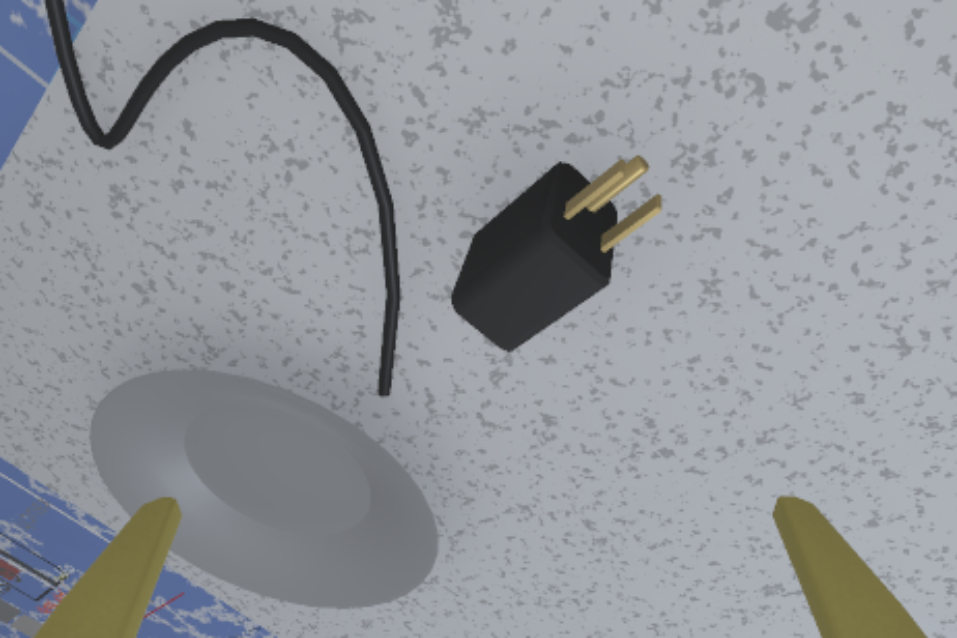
how far is the plate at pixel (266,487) in front of gripper along the direction its pointing
(Unit: cm)
~13.7cm

How far ahead of your fingertips is the plug, counting only the way the gripper faces? (Unit: cm)
~7.3cm

Distance, please: fingertips to the spot at pixel (636,127). (Unit: cm)
~11.4cm

Would you say the plug is left or right of the gripper?
Right

Should the hand be moved left or right to match up with the plate?
Left

